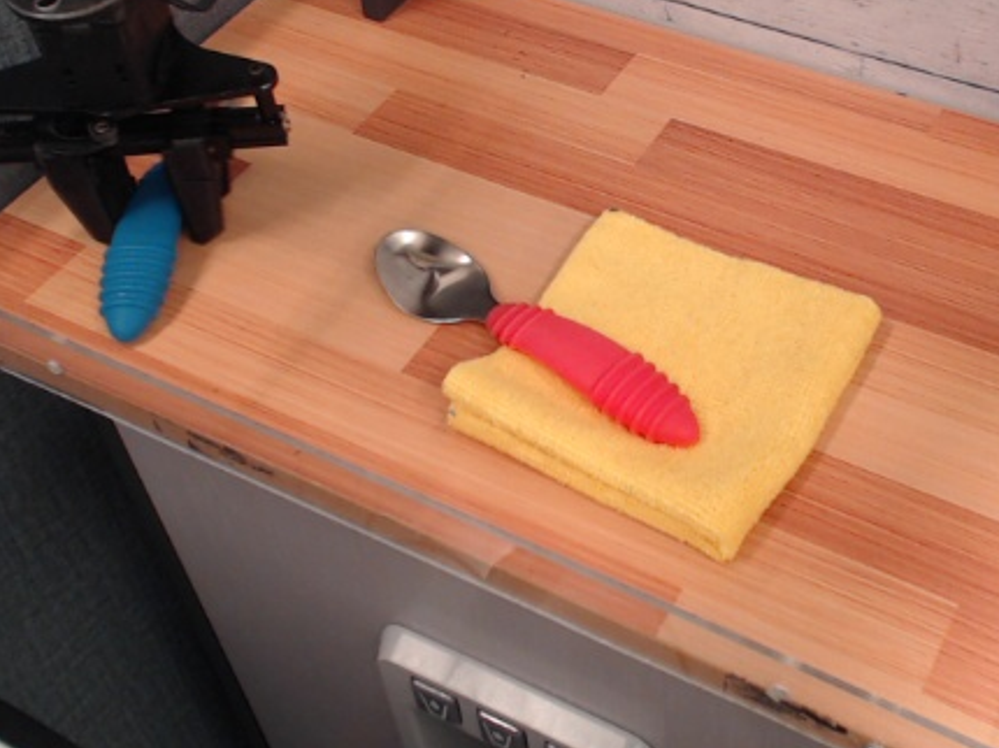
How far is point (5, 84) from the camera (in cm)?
45.9
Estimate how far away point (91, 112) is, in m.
0.451
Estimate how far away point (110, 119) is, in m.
0.452
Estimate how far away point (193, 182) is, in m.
0.477
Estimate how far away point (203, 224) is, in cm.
49.4
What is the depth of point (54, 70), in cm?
43.8
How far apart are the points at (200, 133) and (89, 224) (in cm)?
5.9
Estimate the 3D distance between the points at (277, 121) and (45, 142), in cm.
7.4
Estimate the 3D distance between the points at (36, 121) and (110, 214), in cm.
4.3
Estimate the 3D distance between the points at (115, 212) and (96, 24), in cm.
9.1
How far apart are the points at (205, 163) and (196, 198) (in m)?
0.018
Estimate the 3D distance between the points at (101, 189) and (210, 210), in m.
0.037
